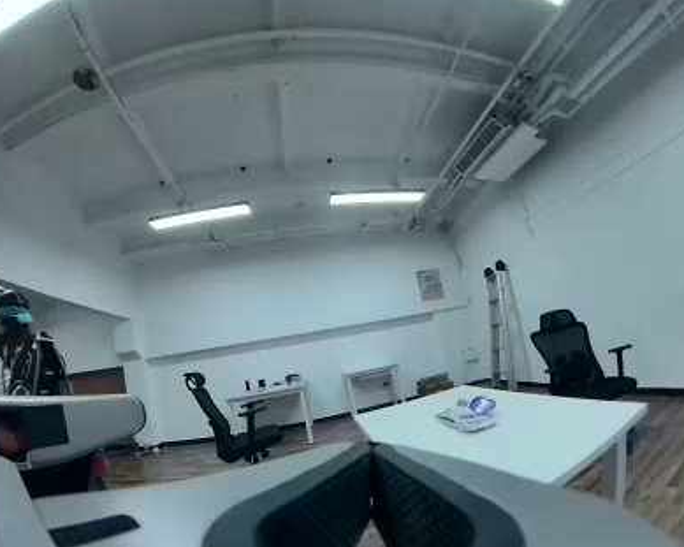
For the log: distance between the pack near (470, 414) and pixel (433, 116)? Use feet.
10.3 ft
What's the distance to the pack near (470, 414) from the camera position? Use feet.
2.1 ft
please estimate depth for the table near (537, 437)
Use feet.
1.4 ft
Camera-to-pixel (433, 116) range? Use feet.
9.1 ft
Measure the table near (537, 437) to pixel (593, 391), straight line. Use feet.
4.9 ft
Does pixel (331, 81) appear deeper in the image than pixel (510, 187)? (yes/no)
no
What distance is pixel (463, 92) from the camera at? Use feet.
8.0 ft
